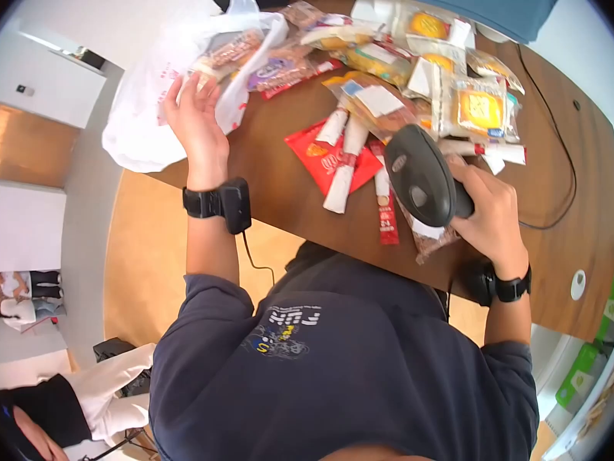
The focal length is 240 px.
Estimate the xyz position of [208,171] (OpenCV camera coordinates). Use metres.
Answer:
(-0.116, -0.070, 0.257)

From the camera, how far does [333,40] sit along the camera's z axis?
0.293 metres

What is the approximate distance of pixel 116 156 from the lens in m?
0.340

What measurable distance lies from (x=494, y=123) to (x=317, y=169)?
0.258 meters

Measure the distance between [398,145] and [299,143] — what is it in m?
0.172

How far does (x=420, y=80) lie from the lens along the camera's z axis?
245 mm

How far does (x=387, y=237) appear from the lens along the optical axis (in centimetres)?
31.0

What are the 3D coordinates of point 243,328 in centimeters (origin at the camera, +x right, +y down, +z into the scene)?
(-6.0, 9.4, 20.7)

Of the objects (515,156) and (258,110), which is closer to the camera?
(515,156)

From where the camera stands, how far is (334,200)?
12.42 inches

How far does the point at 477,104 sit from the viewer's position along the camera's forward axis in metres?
0.204

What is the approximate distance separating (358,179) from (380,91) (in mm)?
133

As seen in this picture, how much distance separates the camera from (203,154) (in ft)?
0.817

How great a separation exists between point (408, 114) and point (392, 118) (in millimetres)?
26

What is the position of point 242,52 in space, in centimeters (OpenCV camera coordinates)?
(-11.9, -32.9, 33.6)

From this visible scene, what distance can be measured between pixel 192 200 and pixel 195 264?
3.71 inches

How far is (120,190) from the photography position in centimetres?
132.9

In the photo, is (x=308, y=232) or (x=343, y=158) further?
(x=308, y=232)

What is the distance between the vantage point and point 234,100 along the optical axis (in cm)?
32.0

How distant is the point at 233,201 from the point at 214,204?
3.1 centimetres
